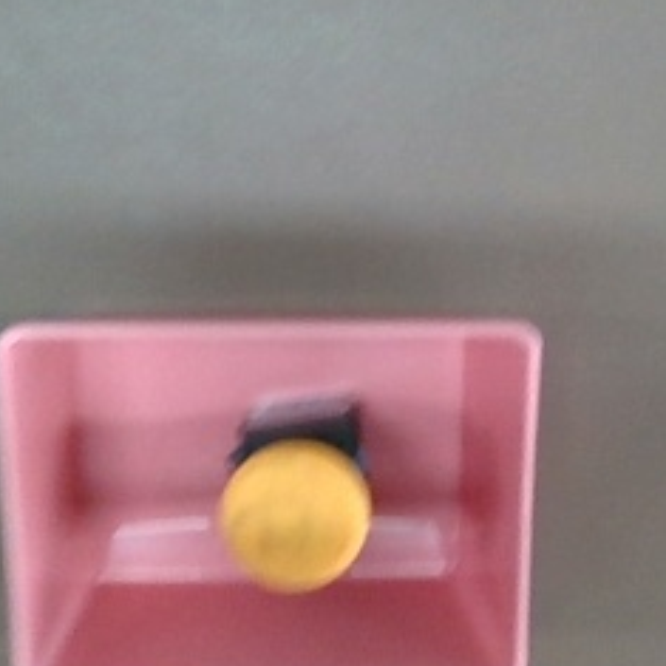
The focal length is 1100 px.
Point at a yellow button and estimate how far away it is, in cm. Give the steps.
Pixel: (296, 500)
Opposite edges: (243, 566), (349, 460)
Size in pixels = √((349 − 243)² + (566 − 460)²) = 150 px
True size ≈ 3.9 cm
Distance from the camera = focal length × true size / size in pixels = 1100 × 3.9 / 150 = 28.6 cm
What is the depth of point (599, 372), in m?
0.372
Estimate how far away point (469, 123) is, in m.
0.351
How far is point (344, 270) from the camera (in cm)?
35.9
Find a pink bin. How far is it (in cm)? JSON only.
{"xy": [140, 613], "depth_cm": 35.5}
